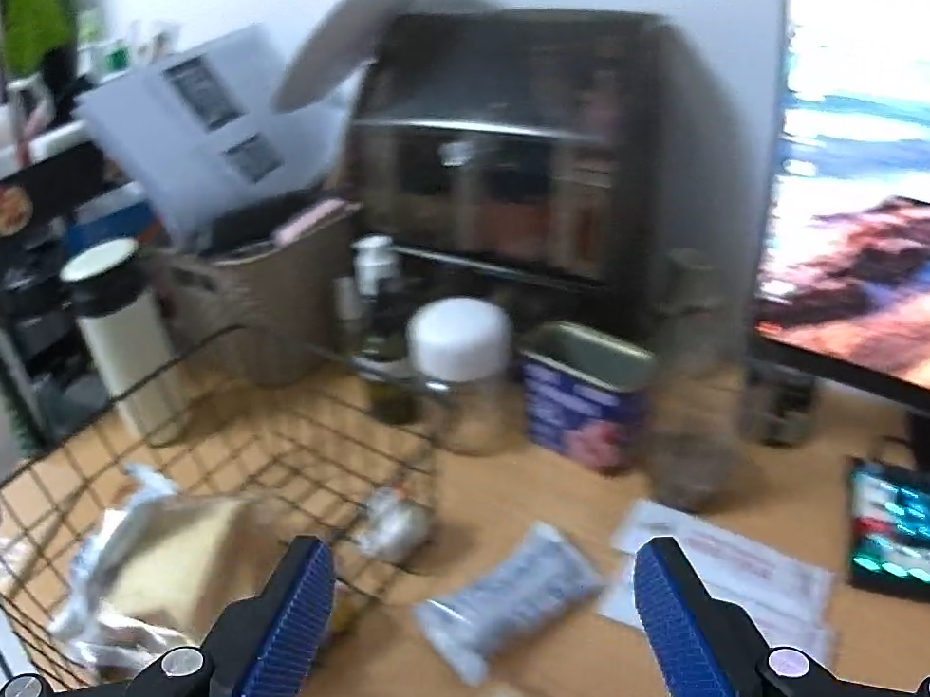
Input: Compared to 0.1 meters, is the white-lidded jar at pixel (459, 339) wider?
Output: no
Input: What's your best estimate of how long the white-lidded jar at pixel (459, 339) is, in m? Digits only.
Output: 0.119
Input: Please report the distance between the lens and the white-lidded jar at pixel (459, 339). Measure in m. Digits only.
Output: 0.400
